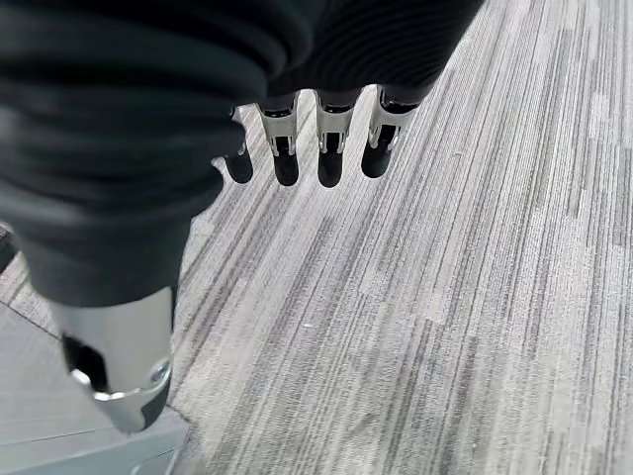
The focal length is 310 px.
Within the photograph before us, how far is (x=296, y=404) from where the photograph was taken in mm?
453

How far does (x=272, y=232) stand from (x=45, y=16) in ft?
1.768

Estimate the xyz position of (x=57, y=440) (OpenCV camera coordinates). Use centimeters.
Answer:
(-20.2, 15.6, 25.7)

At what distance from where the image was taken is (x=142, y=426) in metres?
0.103

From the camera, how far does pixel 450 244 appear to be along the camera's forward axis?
525mm

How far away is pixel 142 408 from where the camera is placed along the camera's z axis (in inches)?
3.76

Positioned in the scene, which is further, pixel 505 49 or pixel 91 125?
pixel 505 49

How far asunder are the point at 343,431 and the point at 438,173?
46.7 cm

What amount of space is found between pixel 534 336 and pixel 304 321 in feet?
1.102

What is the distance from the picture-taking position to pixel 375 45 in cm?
7.1

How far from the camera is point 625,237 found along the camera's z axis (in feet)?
1.595

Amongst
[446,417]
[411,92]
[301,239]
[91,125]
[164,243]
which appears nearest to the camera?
[91,125]

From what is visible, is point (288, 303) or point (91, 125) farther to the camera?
point (288, 303)

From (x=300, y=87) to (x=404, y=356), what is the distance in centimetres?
45.4

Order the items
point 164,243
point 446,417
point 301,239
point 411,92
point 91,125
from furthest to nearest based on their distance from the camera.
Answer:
1. point 301,239
2. point 446,417
3. point 411,92
4. point 164,243
5. point 91,125

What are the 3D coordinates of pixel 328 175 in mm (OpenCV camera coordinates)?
(16, -46, 185)

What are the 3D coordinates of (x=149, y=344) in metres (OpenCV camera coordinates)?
(-0.039, 0.024, 0.081)

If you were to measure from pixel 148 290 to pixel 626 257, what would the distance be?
0.671 m

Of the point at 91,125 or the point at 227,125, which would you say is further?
the point at 227,125

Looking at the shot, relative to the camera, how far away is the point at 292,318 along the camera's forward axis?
50.3 cm

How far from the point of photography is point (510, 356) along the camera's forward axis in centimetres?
44.5

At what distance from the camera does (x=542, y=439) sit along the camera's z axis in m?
0.402

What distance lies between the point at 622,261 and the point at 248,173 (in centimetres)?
59.6
